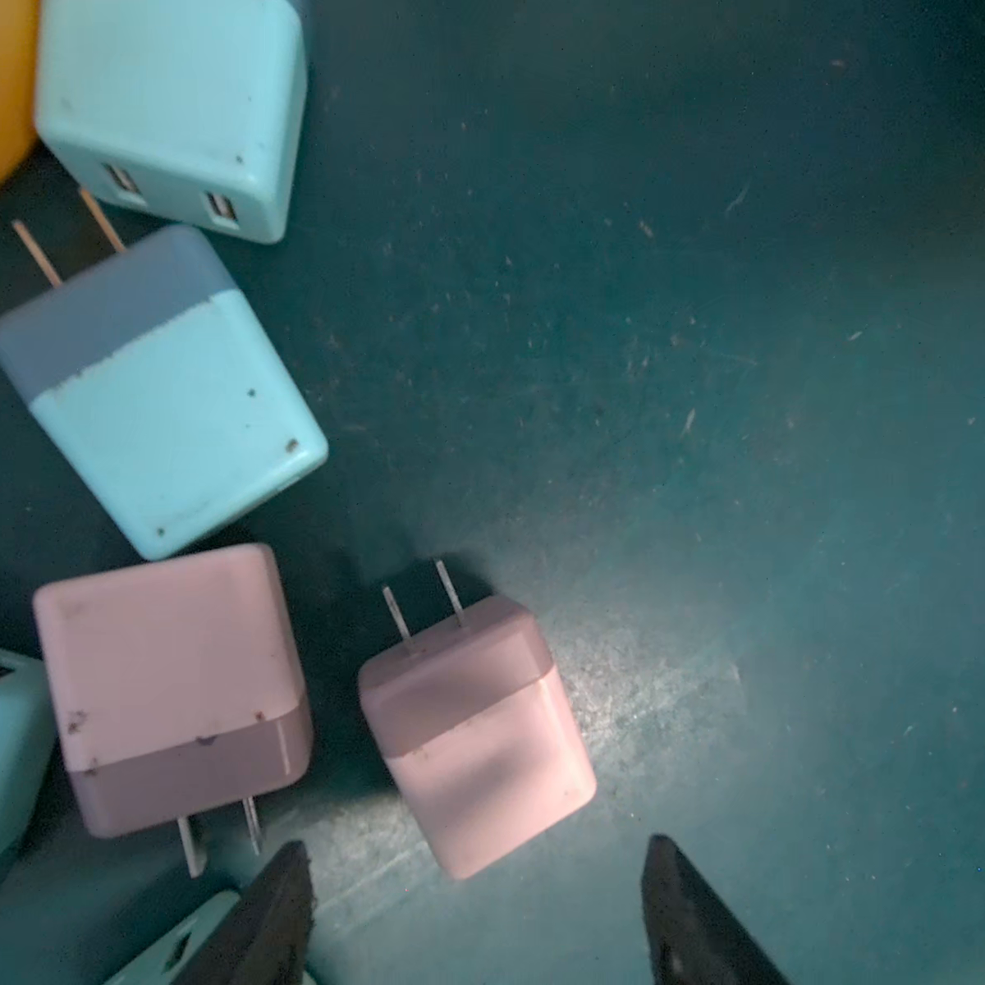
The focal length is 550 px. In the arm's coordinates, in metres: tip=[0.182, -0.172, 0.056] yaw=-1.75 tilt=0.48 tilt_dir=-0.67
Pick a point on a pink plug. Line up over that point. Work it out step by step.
Pink plug: at (474, 731)
Where the gripper would land: (457, 784)
Gap right in the picture: about 0.003 m
Gap up in the picture: about 0.010 m
Picture right, in the arm's axes = (cos(yaw), sin(yaw)) = (cos(-1.75), sin(-1.75)) = (-0.178, -0.984)
Picture up, in the arm's axes = (-sin(yaw), cos(yaw)) = (0.984, -0.178)
Move = gap right * picture right + gap up * picture up = 0.003 * (-0.178, -0.984) + 0.010 * (0.984, -0.178) = (0.009, -0.005) m
Target = tip + move = (0.182, -0.172) + (0.009, -0.005) = (0.191, -0.177) m
Distance to move = sqrt(0.009^2 + (-0.005)^2) = 0.010 m
Lined up already (within 0.02 m)? 0.010 < 0.02, so yes
